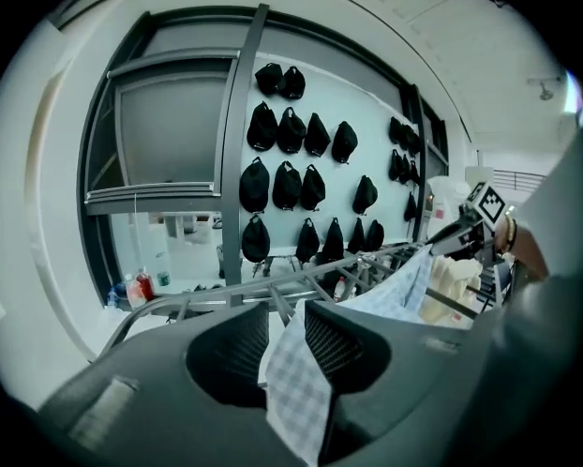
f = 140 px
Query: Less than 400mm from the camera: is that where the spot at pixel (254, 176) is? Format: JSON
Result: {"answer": false}
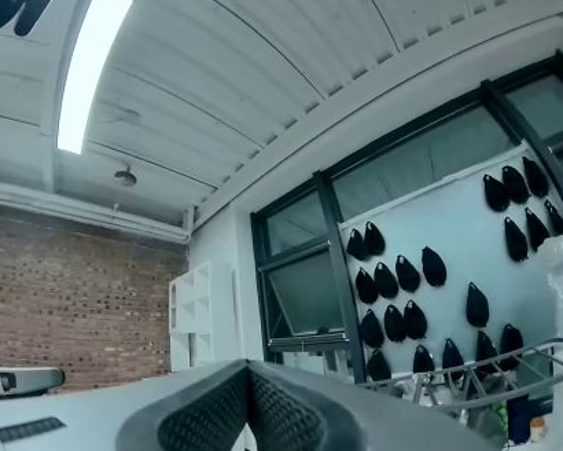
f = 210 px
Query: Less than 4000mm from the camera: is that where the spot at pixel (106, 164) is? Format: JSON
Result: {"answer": true}
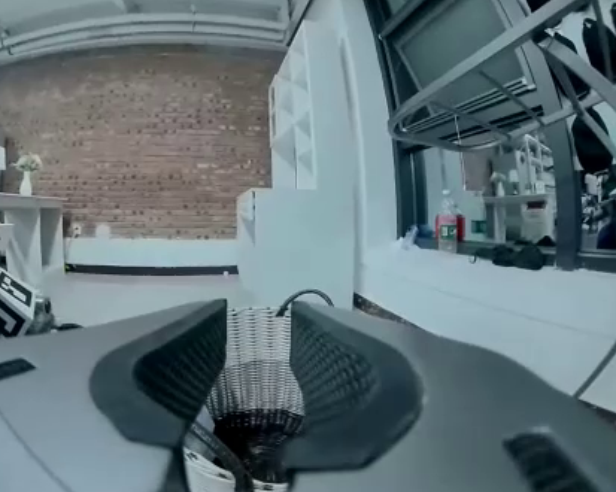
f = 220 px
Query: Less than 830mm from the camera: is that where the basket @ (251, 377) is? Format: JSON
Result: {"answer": true}
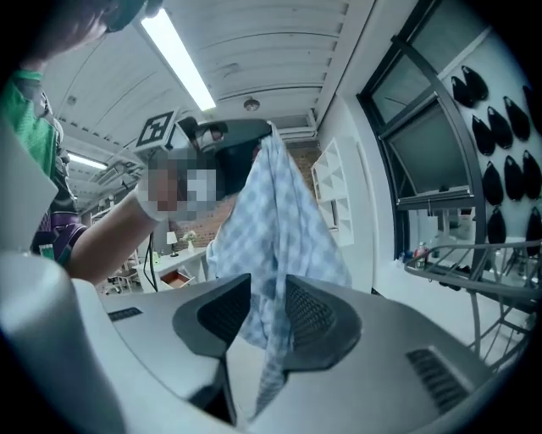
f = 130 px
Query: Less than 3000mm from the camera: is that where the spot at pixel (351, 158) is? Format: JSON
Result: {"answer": true}
